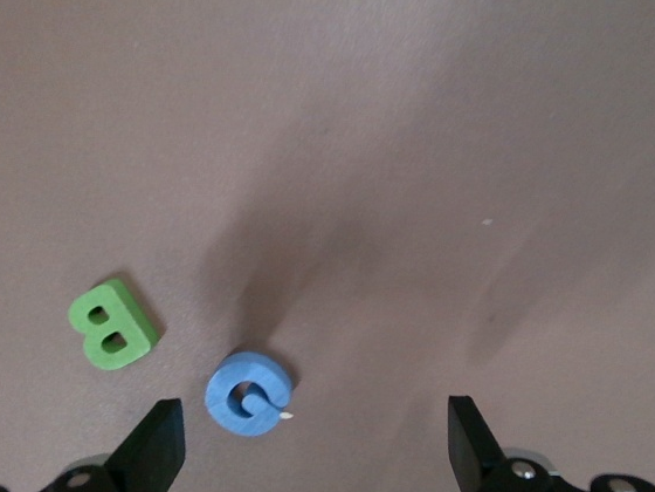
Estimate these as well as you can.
Compute the depth of pixel <46, 110> in camera coordinates. -> The picture puts pixel <46, 110> at a depth of 0.162 metres.
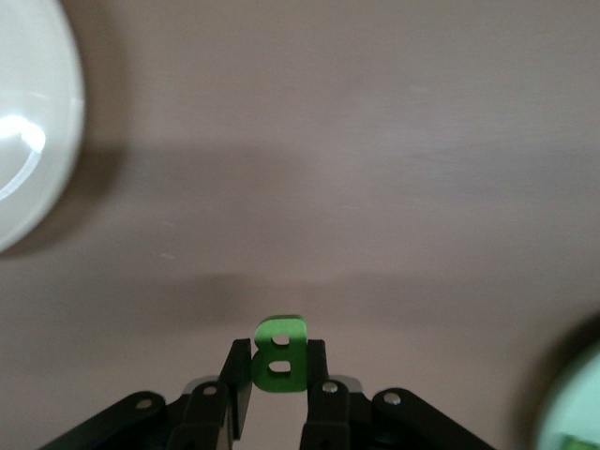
Compute the depth of pixel <499, 164> in camera coordinates. -> The picture puts pixel <499, 164> at a depth of 0.227 metres.
